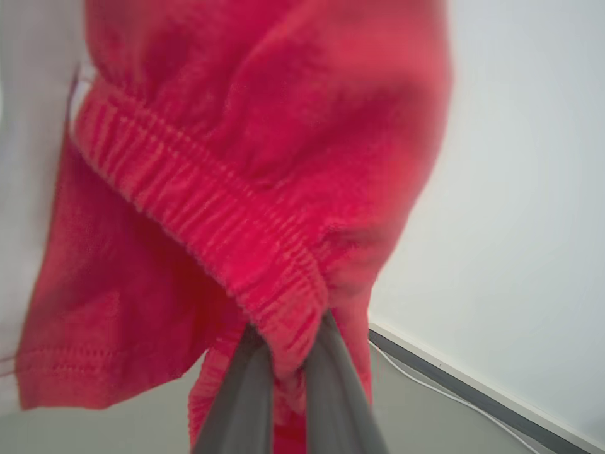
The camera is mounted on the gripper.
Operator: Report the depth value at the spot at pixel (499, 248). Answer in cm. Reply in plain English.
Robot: It's roughly 56.5 cm from the lens.
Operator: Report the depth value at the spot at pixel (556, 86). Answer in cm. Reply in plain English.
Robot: It's roughly 46.1 cm from the lens.
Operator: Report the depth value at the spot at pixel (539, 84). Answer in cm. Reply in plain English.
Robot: It's roughly 47.3 cm from the lens.
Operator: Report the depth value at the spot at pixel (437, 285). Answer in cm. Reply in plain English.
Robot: It's roughly 66.0 cm from the lens.
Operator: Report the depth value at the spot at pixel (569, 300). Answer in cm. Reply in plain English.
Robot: It's roughly 51.6 cm from the lens.
